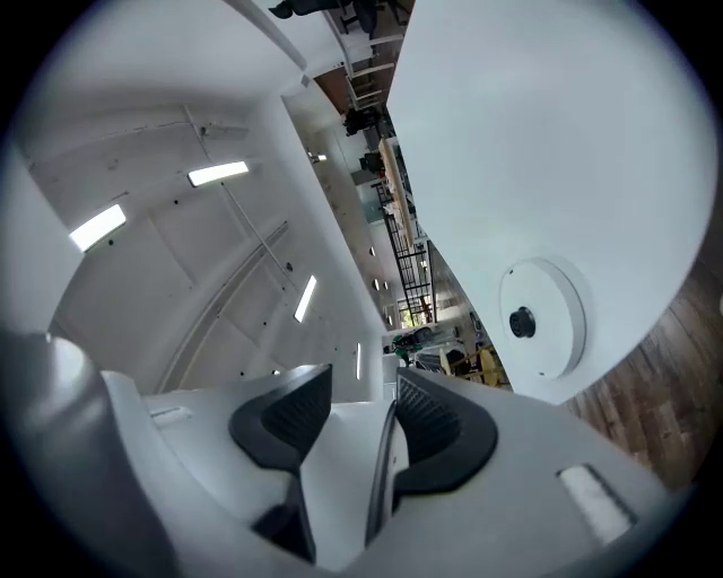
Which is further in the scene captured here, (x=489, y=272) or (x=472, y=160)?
(x=489, y=272)

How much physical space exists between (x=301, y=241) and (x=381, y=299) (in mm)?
3562

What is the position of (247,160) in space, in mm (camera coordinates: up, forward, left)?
(2650, 2731, 2479)

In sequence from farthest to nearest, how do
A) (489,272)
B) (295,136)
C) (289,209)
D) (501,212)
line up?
(289,209)
(295,136)
(489,272)
(501,212)

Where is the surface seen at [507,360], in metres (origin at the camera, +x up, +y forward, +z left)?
(-0.130, 0.227, -0.246)

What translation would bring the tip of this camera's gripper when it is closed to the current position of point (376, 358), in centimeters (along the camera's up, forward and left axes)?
(-269.8, 596.4, -47.0)

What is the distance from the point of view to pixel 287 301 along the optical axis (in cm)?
376.2

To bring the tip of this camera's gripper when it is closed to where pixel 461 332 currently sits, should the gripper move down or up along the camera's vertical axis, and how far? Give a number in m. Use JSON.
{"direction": "down", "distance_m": 0.832}

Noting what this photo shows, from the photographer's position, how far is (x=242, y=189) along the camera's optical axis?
2.657 metres

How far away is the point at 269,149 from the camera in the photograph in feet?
9.555

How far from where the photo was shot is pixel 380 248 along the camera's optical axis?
20.207 feet

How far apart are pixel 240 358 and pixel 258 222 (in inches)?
101.55

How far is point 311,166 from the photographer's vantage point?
3223mm

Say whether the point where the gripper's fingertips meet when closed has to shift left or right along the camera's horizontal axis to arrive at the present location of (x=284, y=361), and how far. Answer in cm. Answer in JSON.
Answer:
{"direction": "left", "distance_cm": 166.9}

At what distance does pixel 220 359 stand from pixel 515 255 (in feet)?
10.077

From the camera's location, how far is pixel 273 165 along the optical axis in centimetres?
315.6

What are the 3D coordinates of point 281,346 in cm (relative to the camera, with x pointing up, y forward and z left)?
(-128.4, 326.5, 173.2)

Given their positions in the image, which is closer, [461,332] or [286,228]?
[461,332]

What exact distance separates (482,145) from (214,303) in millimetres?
2773

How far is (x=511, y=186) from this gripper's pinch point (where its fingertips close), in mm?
240

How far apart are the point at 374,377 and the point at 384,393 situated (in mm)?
674

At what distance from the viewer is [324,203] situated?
12.454ft

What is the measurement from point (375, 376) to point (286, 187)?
6.484 m

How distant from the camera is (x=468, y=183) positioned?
0.234 metres

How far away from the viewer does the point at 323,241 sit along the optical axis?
4.469 metres

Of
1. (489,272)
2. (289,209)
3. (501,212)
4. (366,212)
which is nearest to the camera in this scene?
(501,212)

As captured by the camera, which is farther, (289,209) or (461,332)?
(289,209)
